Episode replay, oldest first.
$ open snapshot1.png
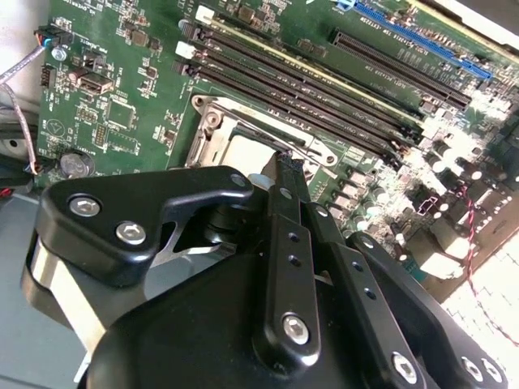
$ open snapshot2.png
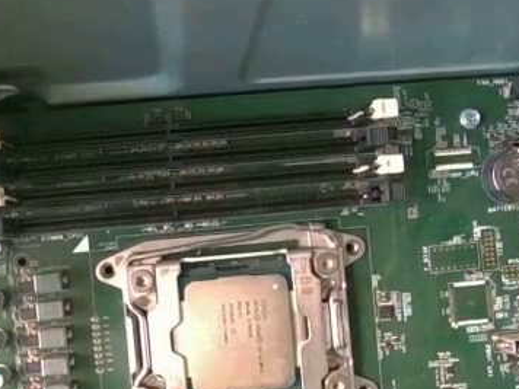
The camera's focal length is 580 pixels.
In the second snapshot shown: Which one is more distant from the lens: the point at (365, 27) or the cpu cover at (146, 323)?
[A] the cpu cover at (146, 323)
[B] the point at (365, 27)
[A]
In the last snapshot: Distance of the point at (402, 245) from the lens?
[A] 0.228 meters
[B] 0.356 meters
[A]
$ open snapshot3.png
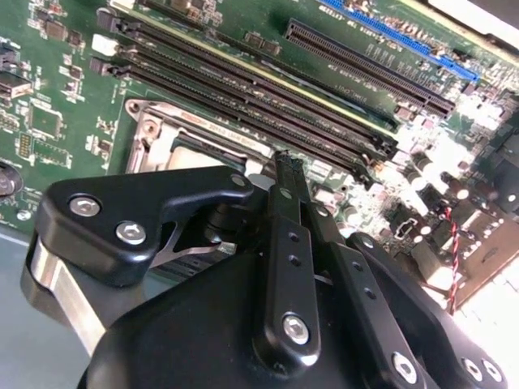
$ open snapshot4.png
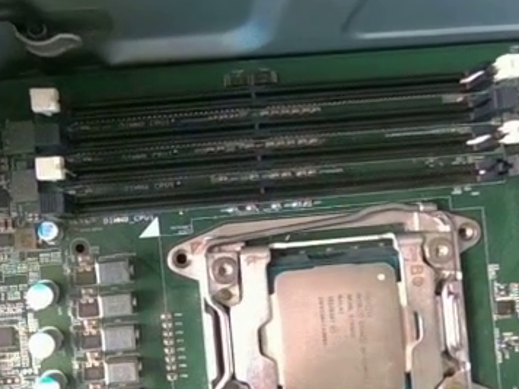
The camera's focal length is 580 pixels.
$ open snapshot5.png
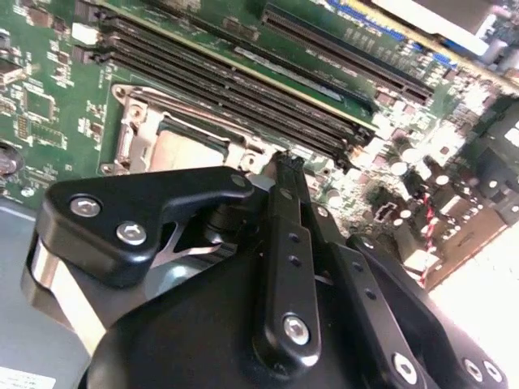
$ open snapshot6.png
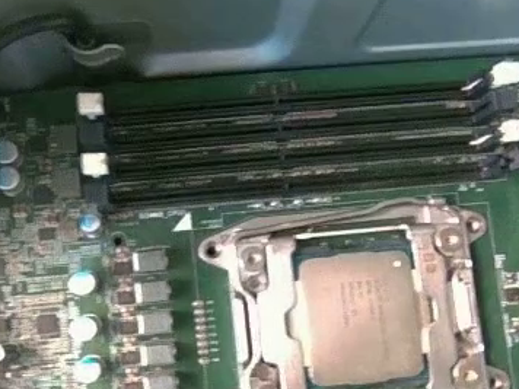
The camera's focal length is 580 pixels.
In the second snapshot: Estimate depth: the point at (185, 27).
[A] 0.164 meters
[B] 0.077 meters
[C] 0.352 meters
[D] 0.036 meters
[A]
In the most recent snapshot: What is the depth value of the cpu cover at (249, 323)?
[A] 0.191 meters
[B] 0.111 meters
[A]
